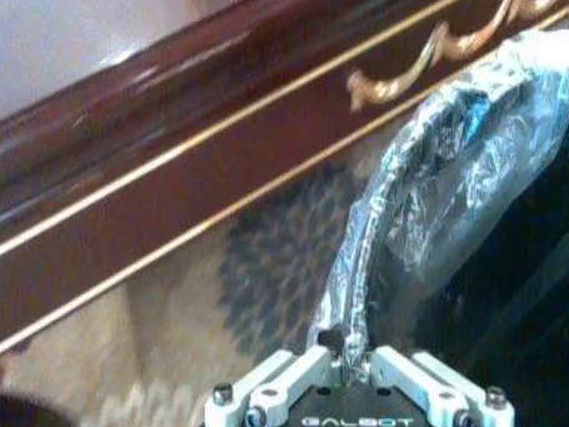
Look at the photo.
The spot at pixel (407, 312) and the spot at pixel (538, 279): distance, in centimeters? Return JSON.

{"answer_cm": 9.6}

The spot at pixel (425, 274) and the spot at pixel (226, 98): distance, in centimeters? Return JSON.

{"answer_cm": 25.3}

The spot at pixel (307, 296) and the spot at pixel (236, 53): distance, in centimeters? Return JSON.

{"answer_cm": 49.8}

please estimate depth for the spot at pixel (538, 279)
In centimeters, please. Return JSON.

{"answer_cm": 23.4}

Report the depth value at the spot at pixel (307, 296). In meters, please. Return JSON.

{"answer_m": 0.777}

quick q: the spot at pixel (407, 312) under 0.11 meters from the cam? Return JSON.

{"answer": false}

